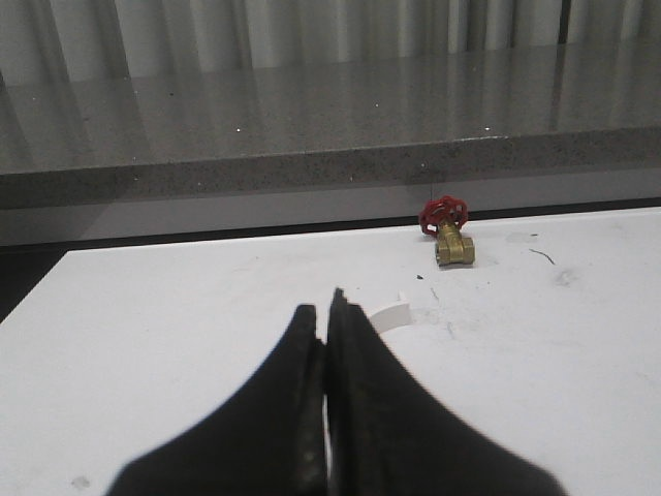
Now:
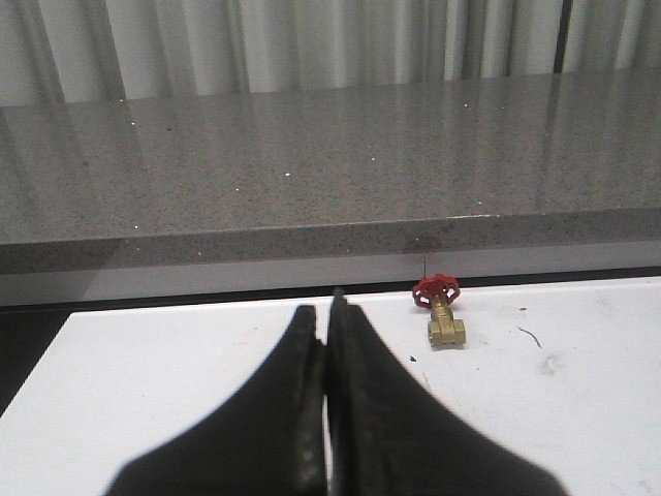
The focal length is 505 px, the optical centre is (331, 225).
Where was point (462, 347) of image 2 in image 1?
[471, 266]
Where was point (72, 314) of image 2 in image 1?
[68, 252]
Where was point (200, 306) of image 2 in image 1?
[200, 242]
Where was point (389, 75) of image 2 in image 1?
[393, 52]
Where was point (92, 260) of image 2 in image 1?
[89, 193]
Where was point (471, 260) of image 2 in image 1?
[479, 190]
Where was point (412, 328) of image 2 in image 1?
[419, 253]
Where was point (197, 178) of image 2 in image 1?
[198, 124]
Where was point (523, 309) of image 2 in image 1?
[534, 235]
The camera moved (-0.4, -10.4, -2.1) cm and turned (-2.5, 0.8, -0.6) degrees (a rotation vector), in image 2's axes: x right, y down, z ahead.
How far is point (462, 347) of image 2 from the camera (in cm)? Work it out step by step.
Same point in image 1: (471, 266)
Lens distortion: small
Corrected for the turn = (471, 266) rotated by (2.5, -0.8, 0.6) degrees = (463, 245)
Disparity in y = 245 - 347 = -102 px
Pixels from centre = 245 - 225 = 20 px
Depth = (focal length * move down - pixels from centre * move ahead) / disparity = (505 * (-10.4) - 20 * (-2.1)) / (-102) = (-5252 - (-42)) / (-102) = -5210 / (-102) = 51.1 cm
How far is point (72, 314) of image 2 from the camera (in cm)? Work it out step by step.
Same point in image 1: (68, 252)
Lens distortion: small
Corrected for the turn = (68, 252) rotated by (2.5, -0.8, 0.6) degrees = (59, 227)
Disparity in y = 227 - 314 = -87 px
Pixels from centre = 227 - 225 = 2 px
Depth = (focal length * move down - pixels from centre * move ahead) / disparity = (505 * (-10.4) - 2 * (-2.1)) / (-87) = (-5252 - (-4.2)) / (-87) = -5247.8 / (-87) = 60.3 cm
